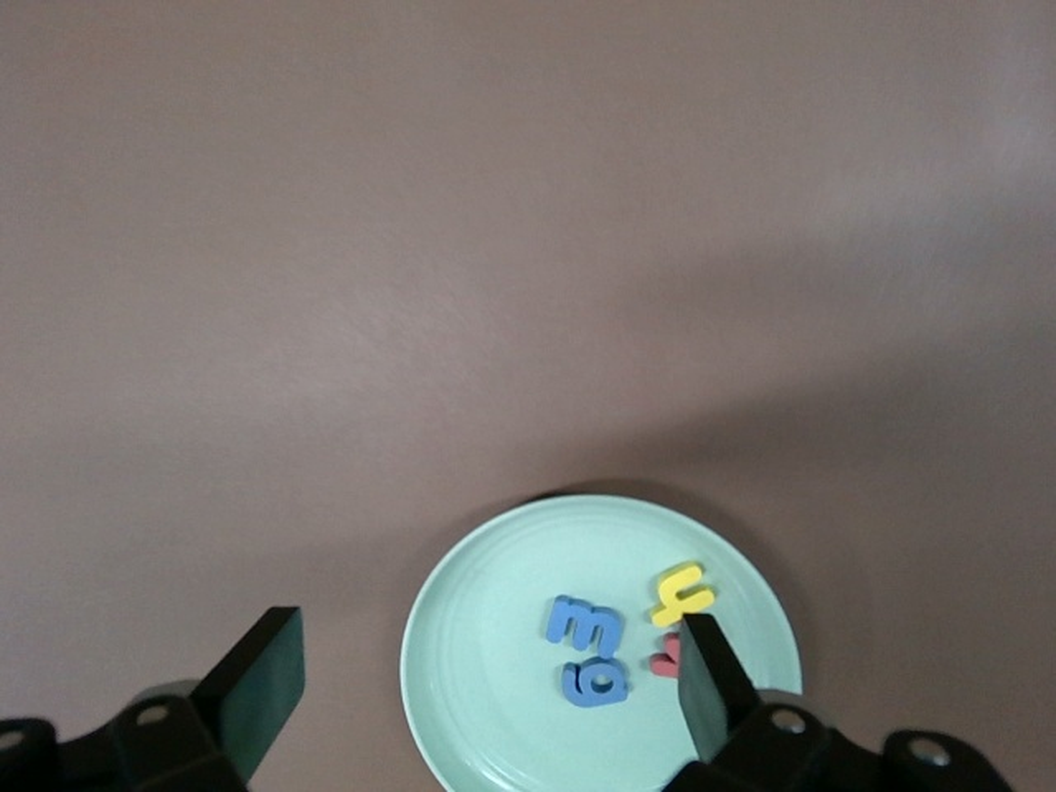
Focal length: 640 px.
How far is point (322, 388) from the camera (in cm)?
34.1
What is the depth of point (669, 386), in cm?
32.2
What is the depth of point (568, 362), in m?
0.325
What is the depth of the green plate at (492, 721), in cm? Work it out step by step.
True span ≈ 19.3 cm
Edges: (403, 643), (794, 643)
Span in the image = 794 - 403 = 391 px
Distance = focal length · true span / span in the image = 640 · 19.3 / 391 = 31.6 cm
